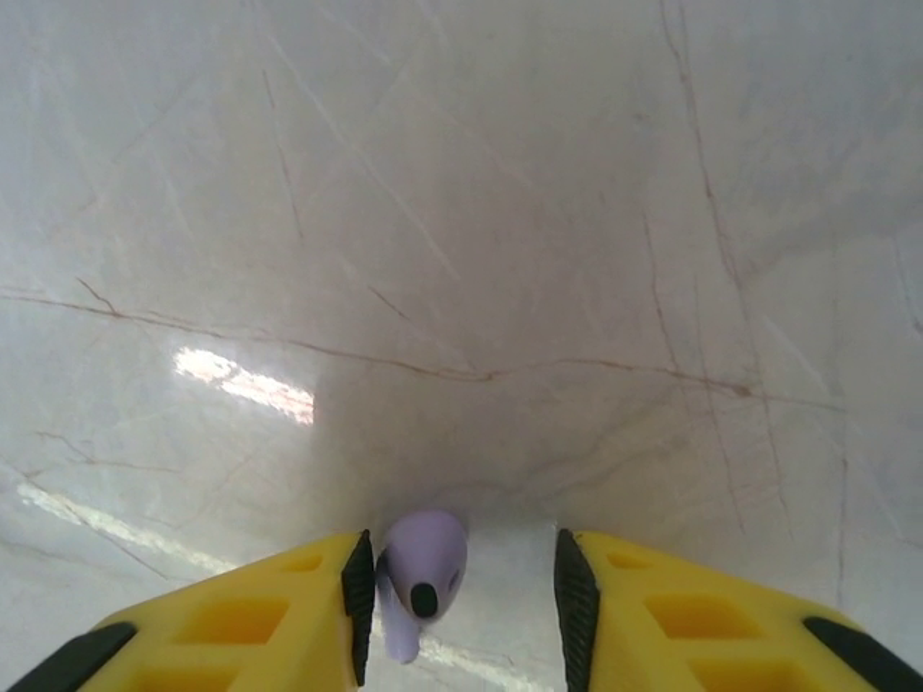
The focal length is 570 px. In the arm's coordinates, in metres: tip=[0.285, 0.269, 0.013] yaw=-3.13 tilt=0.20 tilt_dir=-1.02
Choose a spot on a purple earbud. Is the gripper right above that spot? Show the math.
Purple earbud: pixel (424, 555)
Where the gripper would land: (463, 561)
Offset right in the image ≈ -0.005 m
Offset up in the image ≈ 0.005 m
Image right, in the arm's axes = (cos(yaw), sin(yaw)) = (cos(-3.13), sin(-3.13)) = (-1.000, -0.012)
Image up, in the arm's axes = (-sin(yaw), cos(yaw)) = (0.012, -1.000)
Move = offset right × image right + offset up × image up = -0.005 × (-1.000, -0.012) + 0.005 × (0.012, -1.000) = (0.005, -0.005) m
Target = tip + move = (0.285, 0.269) + (0.005, -0.005) = (0.290, 0.264) m
Distance to move = √(0.005² + (-0.005)²) = 0.007 m
Lined up (within 0.02 m)? 0.007 < 0.02, so yes
